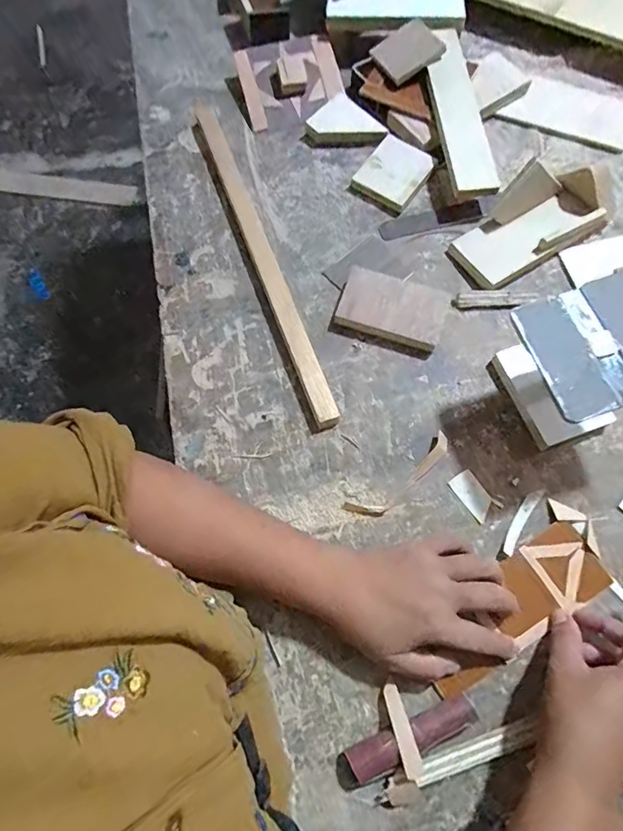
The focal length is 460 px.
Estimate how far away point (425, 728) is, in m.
0.34
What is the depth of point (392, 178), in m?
0.52
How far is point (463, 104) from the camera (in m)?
0.52
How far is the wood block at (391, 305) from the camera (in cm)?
47.2
